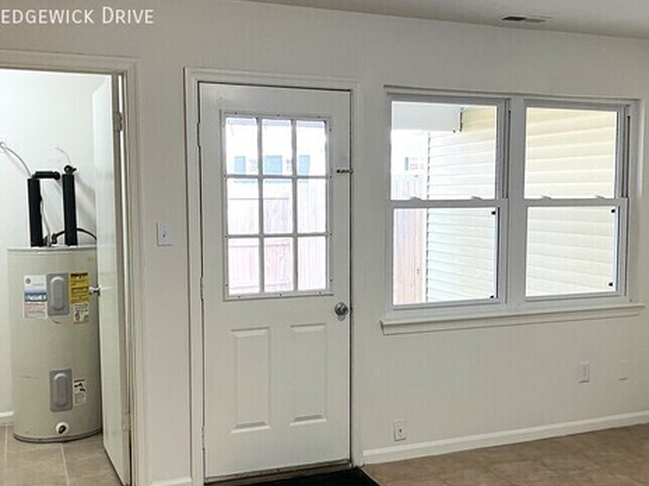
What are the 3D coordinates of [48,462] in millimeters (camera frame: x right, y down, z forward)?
(-1523, 1216, 4358)

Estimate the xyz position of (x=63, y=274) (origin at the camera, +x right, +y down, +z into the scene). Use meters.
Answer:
(-1.54, 0.19, 4.72)

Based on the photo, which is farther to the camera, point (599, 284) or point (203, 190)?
point (599, 284)

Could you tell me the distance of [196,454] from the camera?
384 cm

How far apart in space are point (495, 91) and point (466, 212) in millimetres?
699

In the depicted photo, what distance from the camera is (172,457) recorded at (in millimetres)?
3803

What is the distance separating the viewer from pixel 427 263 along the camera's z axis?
439 cm

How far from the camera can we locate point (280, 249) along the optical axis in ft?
13.1

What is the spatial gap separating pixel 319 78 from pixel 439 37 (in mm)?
751

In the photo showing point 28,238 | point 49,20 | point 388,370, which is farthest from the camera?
point 28,238

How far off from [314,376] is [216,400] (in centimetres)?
52

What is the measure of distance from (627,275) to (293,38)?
256 cm

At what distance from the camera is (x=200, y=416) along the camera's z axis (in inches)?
152

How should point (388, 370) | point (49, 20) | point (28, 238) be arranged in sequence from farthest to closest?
point (28, 238)
point (388, 370)
point (49, 20)

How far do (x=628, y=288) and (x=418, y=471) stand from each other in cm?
185

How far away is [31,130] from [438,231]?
104 inches

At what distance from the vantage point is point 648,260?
4861 mm

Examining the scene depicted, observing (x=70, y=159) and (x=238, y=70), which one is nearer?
(x=238, y=70)

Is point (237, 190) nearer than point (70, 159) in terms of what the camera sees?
Yes

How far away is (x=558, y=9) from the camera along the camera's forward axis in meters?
3.94

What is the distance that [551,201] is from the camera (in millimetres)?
4644

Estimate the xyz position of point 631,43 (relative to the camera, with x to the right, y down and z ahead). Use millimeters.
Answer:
(1854, -1203, 4716)

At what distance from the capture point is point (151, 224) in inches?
146
